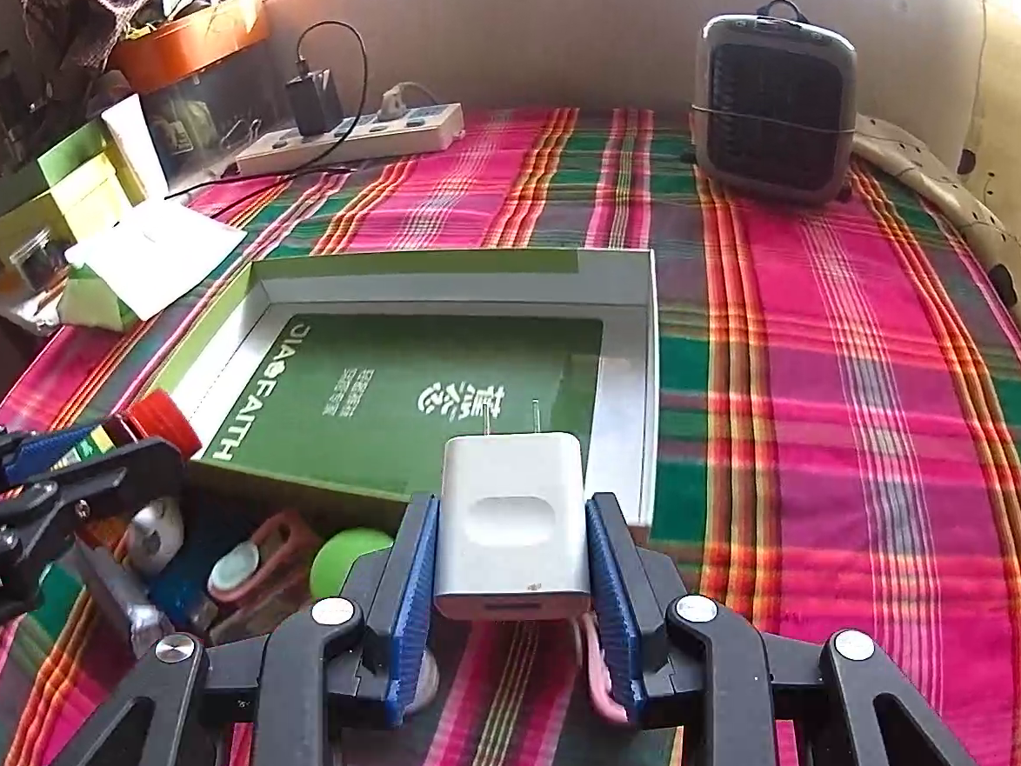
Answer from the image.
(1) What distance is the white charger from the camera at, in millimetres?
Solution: 110 mm
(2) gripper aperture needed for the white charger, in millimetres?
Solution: 31 mm
